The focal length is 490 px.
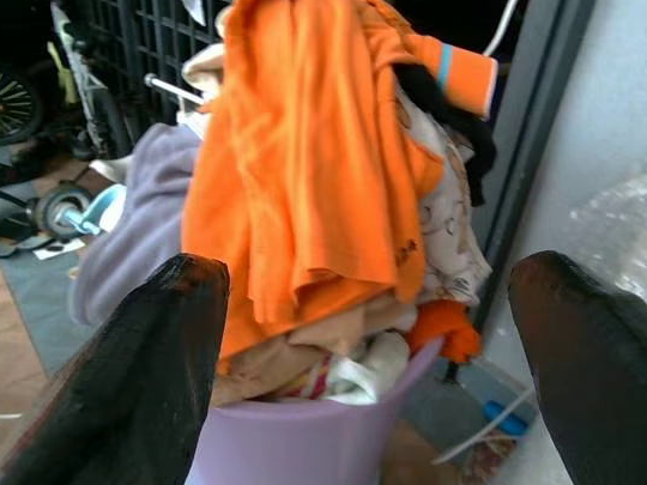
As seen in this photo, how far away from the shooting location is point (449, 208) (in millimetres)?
391

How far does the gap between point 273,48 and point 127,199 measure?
0.553ft

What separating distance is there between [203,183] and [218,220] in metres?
0.030

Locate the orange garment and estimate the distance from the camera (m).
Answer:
(303, 163), 0.312 m

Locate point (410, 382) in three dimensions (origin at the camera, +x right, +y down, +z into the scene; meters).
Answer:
(0.068, 0.109, 0.376)

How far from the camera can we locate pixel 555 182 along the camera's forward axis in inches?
32.92

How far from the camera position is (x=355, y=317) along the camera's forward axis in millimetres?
339

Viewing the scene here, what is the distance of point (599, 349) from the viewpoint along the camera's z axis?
71mm

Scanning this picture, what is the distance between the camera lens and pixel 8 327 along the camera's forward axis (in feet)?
3.854

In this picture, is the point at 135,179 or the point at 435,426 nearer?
the point at 135,179

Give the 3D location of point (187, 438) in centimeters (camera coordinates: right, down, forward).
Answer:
(-2.3, 3.3, 8.2)

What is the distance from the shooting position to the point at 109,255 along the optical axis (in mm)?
369

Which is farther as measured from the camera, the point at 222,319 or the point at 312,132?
the point at 312,132

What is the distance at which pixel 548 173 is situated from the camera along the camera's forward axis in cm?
84.3

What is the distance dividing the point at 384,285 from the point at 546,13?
0.620m

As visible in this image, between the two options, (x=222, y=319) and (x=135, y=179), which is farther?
(x=135, y=179)

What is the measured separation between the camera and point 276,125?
338 mm

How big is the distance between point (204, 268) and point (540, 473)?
32.4 centimetres
